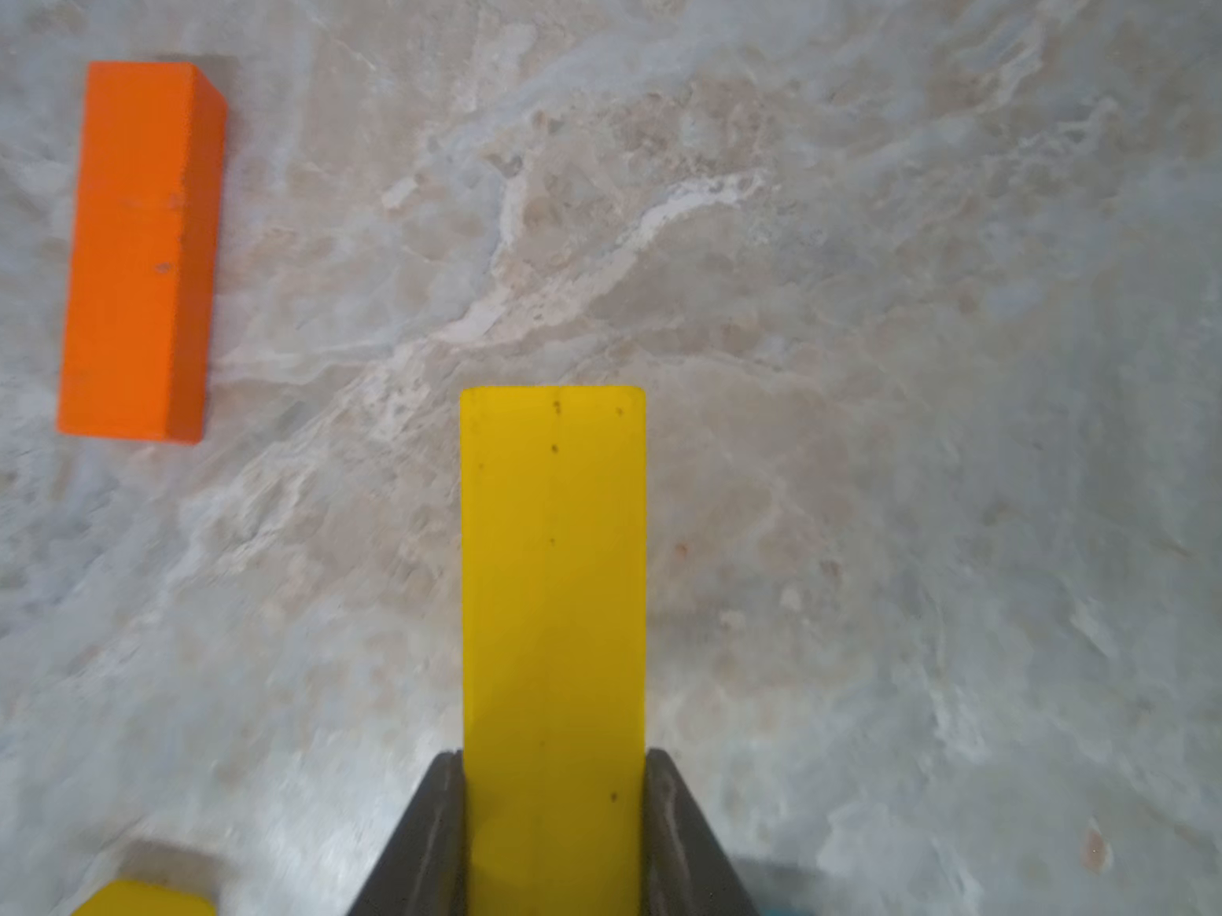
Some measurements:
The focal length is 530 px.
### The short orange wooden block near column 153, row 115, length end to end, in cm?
9.0

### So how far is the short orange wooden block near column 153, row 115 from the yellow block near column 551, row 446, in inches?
5.6

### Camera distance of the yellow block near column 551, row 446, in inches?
3.3

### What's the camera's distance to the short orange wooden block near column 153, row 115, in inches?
5.4

